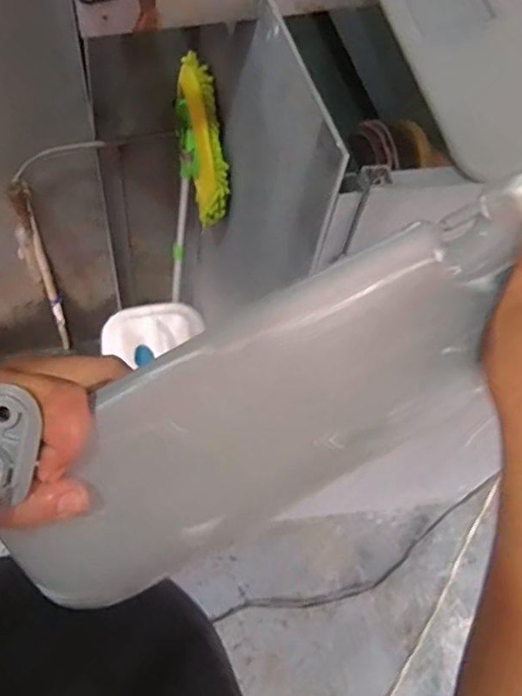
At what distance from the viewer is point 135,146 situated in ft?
3.66

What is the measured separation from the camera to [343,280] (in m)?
0.33

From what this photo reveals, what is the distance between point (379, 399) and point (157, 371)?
0.15 m

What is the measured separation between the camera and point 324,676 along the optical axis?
1.44 meters

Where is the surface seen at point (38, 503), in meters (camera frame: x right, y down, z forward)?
(-0.111, 0.077, 0.292)

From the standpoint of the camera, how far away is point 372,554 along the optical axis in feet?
5.22

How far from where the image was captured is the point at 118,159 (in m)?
1.13

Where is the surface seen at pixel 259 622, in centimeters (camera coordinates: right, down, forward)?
(-0.9, 64.9, 147.8)

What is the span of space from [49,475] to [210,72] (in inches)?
31.21

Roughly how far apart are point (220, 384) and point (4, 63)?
1.08 m

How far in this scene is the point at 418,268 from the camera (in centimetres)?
34.5

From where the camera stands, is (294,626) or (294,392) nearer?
(294,392)

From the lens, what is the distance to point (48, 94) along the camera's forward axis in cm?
113.0

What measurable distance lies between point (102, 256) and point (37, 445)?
3.888ft

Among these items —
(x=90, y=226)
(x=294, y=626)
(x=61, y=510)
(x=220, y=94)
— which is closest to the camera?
(x=61, y=510)

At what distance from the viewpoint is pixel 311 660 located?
1453mm

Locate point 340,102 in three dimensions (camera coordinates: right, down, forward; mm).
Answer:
(134, -418, 1001)

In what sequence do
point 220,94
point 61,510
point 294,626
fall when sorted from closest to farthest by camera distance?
point 61,510, point 220,94, point 294,626

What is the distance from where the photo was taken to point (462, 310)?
0.37 m

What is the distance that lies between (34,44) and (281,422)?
41.43 inches

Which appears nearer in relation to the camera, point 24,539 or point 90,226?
point 24,539

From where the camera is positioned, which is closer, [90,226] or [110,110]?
[110,110]

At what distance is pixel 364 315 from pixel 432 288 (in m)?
0.04
